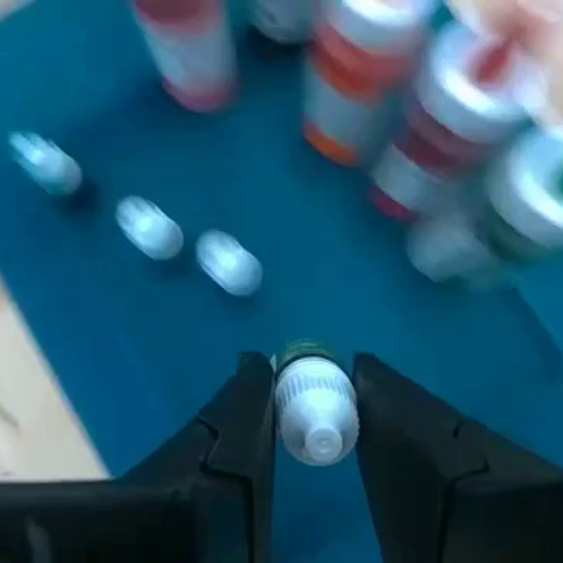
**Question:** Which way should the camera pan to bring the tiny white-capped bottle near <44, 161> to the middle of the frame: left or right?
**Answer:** Left.

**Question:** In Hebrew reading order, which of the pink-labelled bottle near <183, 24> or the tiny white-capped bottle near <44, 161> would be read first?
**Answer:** The pink-labelled bottle.

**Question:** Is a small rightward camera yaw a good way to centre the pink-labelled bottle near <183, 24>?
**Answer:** No.

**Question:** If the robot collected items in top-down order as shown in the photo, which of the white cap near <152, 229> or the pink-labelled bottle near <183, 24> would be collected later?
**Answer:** The white cap.

